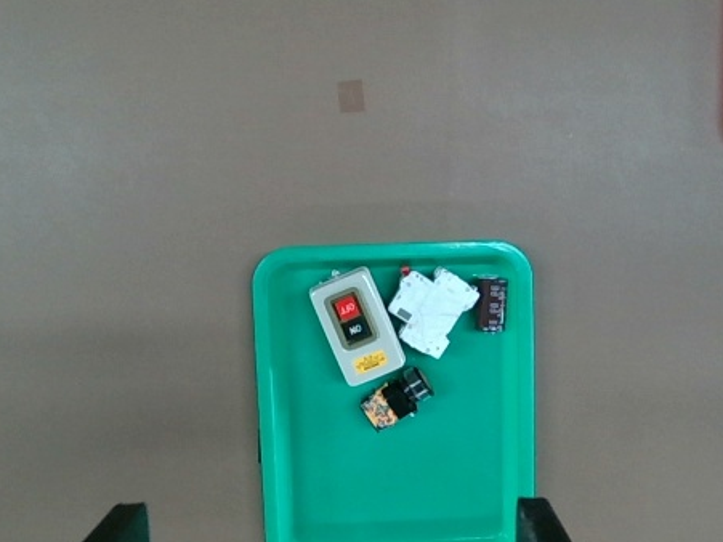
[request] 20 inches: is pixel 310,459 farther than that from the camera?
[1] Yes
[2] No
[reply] [1] Yes
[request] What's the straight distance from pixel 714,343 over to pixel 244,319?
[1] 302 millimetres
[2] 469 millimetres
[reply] [2] 469 millimetres
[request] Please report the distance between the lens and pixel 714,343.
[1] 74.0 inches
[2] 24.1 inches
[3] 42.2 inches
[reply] [2] 24.1 inches
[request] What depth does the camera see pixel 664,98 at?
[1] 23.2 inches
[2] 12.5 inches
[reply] [1] 23.2 inches
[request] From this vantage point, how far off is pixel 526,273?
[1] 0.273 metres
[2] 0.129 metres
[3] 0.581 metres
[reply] [3] 0.581 metres
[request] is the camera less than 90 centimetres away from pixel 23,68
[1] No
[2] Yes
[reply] [2] Yes
